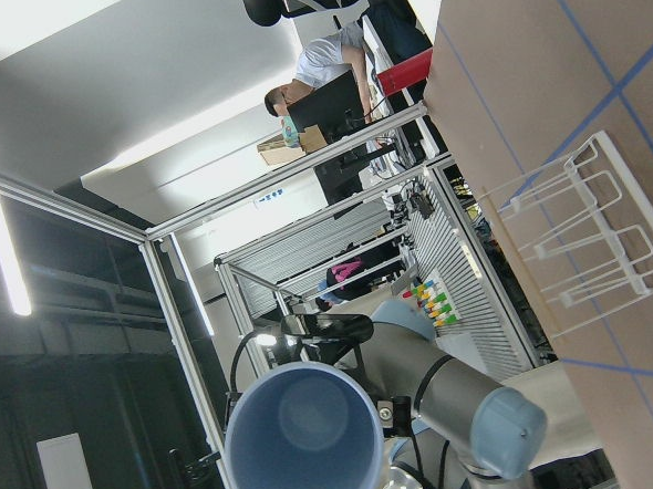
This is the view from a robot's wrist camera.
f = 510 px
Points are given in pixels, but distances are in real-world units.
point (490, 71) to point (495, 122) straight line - 0.10 meters
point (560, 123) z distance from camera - 0.75 meters
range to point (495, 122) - 0.96 meters
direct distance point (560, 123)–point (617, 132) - 0.13 meters
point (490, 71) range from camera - 0.90 meters
